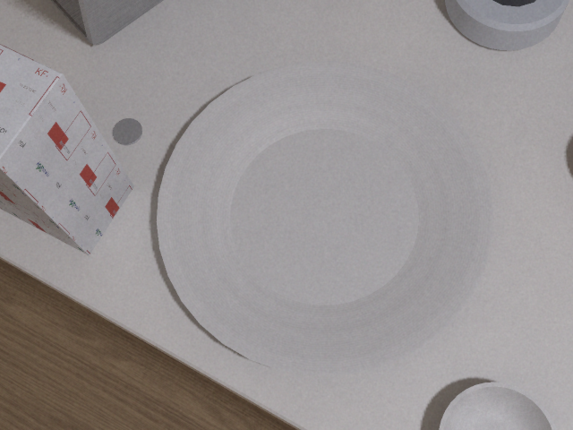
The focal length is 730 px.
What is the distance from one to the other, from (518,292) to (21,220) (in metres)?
0.386

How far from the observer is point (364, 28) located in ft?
2.043

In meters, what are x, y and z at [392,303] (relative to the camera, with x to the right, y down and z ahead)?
(0.077, 0.064, 0.527)

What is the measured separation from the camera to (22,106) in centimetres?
41.7

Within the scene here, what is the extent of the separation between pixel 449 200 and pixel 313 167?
0.357ft

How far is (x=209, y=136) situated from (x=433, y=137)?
0.581ft

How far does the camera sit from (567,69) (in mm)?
598

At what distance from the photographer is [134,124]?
1.964ft

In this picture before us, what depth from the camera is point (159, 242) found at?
0.541m

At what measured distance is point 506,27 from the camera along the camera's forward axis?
57.7 cm

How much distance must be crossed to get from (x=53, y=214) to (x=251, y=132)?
0.565ft

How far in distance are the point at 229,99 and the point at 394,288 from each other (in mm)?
198

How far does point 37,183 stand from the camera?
0.451 m

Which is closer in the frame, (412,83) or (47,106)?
(47,106)

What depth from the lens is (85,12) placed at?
0.541 metres

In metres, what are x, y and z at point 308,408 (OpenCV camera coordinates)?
(0.016, 0.137, 0.513)

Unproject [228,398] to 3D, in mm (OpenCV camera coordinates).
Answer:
(-88, 279, 1109)

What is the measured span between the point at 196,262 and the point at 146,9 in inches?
9.42

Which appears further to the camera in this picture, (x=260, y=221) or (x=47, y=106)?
(x=260, y=221)

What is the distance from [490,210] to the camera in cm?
53.7
